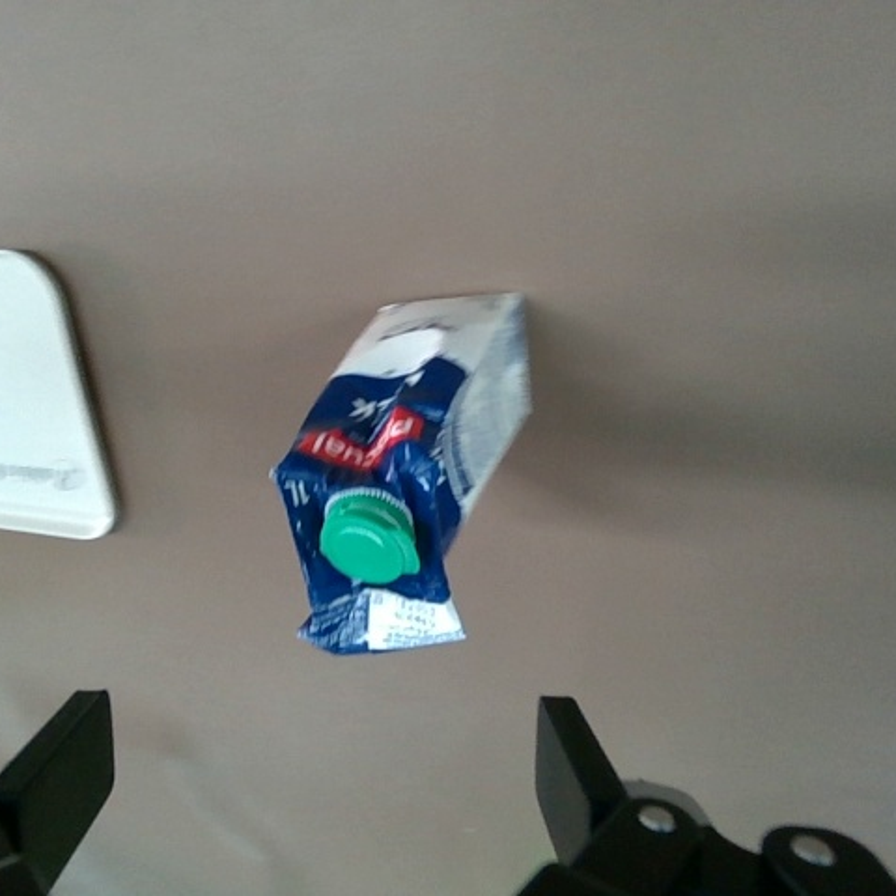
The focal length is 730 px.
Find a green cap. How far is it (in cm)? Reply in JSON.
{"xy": [368, 542], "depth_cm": 22.2}
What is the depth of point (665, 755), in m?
0.489
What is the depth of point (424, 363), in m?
0.286
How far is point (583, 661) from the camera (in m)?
0.475
